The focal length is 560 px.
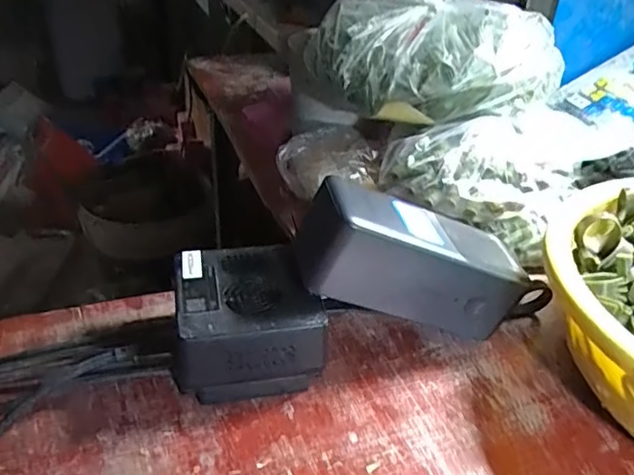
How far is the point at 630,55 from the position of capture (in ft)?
1.974

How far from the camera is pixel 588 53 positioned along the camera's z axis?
0.621 metres

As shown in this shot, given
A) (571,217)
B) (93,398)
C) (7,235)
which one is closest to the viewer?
(93,398)

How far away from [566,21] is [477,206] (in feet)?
1.038

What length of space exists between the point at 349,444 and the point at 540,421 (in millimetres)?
106

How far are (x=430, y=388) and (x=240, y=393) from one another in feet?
0.347

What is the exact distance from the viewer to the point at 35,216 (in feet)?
4.733

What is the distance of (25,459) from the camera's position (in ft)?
0.879

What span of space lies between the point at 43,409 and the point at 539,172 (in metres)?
0.355

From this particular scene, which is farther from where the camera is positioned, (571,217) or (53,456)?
(571,217)

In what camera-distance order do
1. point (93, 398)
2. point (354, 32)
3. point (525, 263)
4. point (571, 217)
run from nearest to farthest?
point (93, 398) → point (571, 217) → point (525, 263) → point (354, 32)

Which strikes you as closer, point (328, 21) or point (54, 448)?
point (54, 448)

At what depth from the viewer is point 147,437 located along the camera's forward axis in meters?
0.281

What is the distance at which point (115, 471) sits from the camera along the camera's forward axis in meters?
0.266

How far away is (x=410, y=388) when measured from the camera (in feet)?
1.035

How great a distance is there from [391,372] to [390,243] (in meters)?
0.084

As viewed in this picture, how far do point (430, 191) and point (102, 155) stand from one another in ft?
6.240

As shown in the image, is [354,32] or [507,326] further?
[354,32]

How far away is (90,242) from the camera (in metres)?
1.222

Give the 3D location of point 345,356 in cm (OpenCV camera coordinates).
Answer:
(1.7, 7.1, 33.8)

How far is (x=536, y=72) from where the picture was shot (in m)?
0.418

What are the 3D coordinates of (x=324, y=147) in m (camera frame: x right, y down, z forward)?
(0.007, -0.078, 0.489)

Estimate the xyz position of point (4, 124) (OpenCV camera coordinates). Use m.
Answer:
(-0.692, -0.249, 1.246)
